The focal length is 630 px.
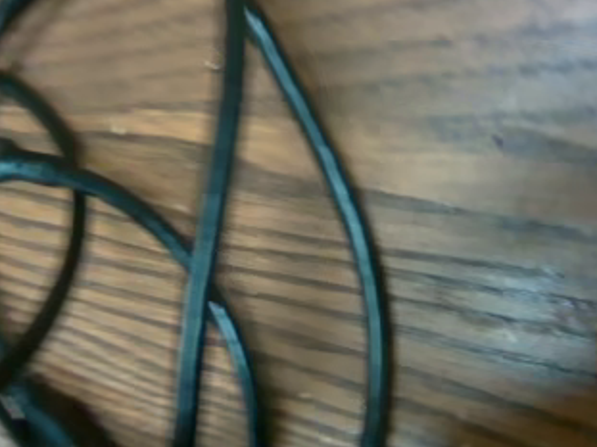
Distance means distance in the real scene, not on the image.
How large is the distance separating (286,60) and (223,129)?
0.064ft

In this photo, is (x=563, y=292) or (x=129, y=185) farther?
(x=129, y=185)

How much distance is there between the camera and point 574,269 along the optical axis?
101 millimetres

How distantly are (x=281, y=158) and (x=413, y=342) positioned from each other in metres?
0.044

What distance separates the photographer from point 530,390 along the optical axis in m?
0.104

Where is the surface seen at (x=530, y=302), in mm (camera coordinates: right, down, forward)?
(38, 13, 104)

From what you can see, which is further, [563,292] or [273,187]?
[273,187]

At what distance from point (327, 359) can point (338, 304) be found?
1.1cm

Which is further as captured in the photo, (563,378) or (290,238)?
(290,238)

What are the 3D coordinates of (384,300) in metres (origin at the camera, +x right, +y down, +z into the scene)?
(0.016, 0.014, 0.115)

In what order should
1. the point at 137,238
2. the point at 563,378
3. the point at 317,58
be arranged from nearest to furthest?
the point at 563,378
the point at 317,58
the point at 137,238

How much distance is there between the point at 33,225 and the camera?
0.159 meters

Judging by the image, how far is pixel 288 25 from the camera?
0.412 ft

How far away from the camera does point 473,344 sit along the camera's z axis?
0.354 ft

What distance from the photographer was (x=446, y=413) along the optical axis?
110mm

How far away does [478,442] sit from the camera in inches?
4.21

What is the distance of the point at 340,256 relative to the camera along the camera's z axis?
0.392 ft

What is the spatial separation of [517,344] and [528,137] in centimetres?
3.4

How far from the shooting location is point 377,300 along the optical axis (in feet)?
0.376

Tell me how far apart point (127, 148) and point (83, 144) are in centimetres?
1.5

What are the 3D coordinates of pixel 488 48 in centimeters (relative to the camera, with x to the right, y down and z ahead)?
(3.1, -2.9, 10.8)

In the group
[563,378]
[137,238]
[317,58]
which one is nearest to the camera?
[563,378]
